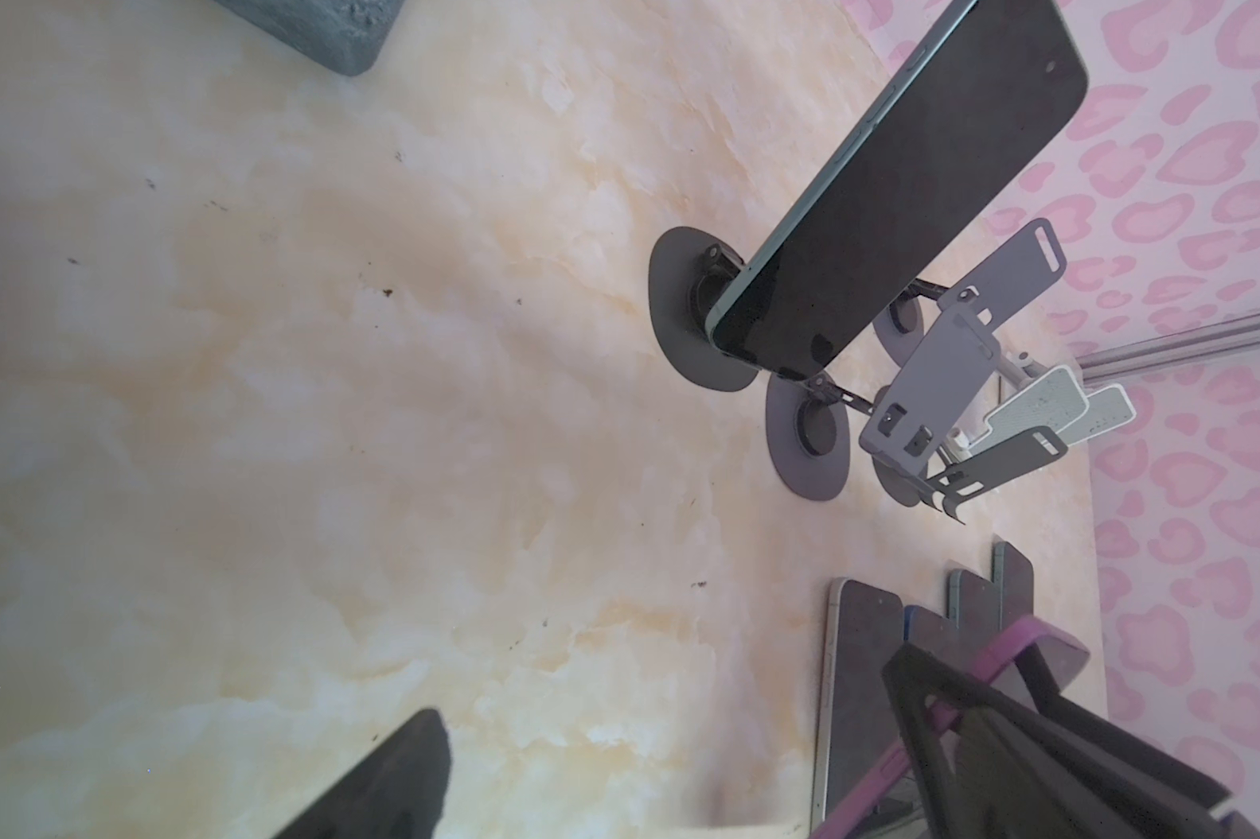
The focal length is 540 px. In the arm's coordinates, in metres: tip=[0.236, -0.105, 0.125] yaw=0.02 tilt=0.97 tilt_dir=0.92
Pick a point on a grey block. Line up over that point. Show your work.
Grey block: pixel (325, 4)
Spot straight below the gripper: (455, 667)
Gap right in the image ≈ -0.065 m
Gap up in the image ≈ 0.180 m
Image right, in the arm's axes = (cos(yaw), sin(yaw)) = (cos(0.02), sin(0.02)) = (1.000, 0.020)
Image up, in the arm's axes = (-sin(yaw), cos(yaw)) = (-0.020, 1.000)
Move = gap right · image right + gap up · image up = -0.065 · (1.000, 0.020) + 0.180 · (-0.020, 1.000) = (-0.069, 0.179) m
Goal = tip + move = (0.236, -0.105) + (-0.069, 0.179) = (0.167, 0.074) m
Length of the move = √((-0.069)² + 0.179²) = 0.192 m
Lined up already (within 0.02 m)? 0.192 ≥ 0.02, so no
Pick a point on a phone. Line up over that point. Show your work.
Phone: pixel (988, 87)
Spot straight below the gripper: (455, 667)
Gap right in the image ≈ 0.094 m
Gap up in the image ≈ 0.169 m
Image right, in the arm's axes = (cos(yaw), sin(yaw)) = (cos(0.02), sin(0.02)) = (1.000, 0.020)
Image up, in the arm's axes = (-sin(yaw), cos(yaw)) = (-0.020, 1.000)
Move = gap right · image right + gap up · image up = 0.094 · (1.000, 0.020) + 0.169 · (-0.020, 1.000) = (0.091, 0.171) m
Goal = tip + move = (0.236, -0.105) + (0.091, 0.171) = (0.327, 0.066) m
Length of the move = √(0.091² + 0.171²) = 0.194 m
Lined up already (within 0.02 m)? 0.194 ≥ 0.02, so no
